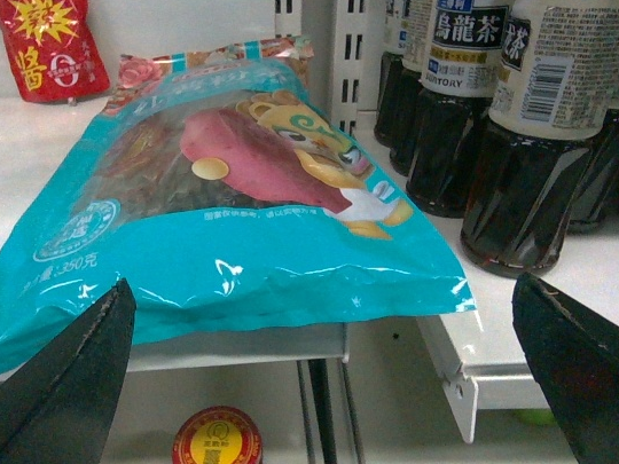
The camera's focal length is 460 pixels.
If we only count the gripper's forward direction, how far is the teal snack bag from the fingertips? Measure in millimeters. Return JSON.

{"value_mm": 98}

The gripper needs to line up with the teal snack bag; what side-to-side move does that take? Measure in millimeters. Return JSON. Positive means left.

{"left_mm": 39}

